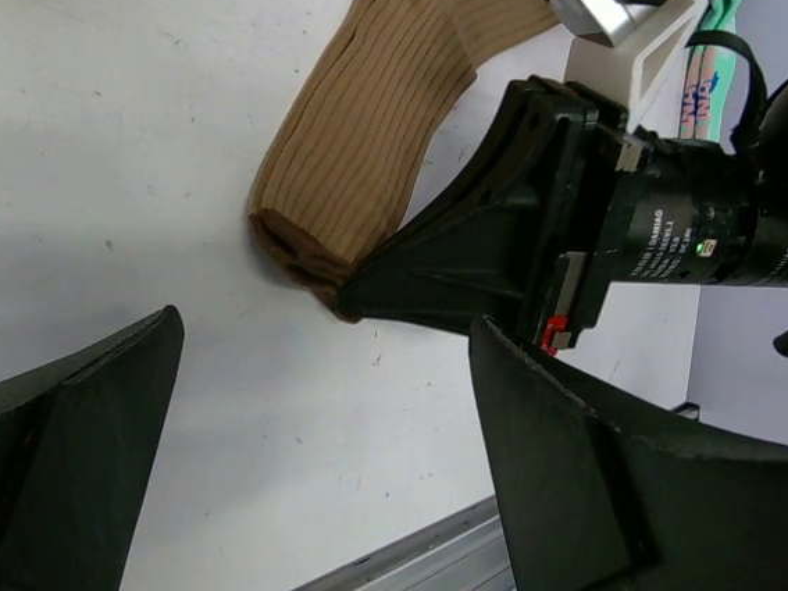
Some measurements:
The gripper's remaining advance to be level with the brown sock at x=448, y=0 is 20.0 centimeters.
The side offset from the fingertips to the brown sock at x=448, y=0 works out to 5.6 centimeters right.
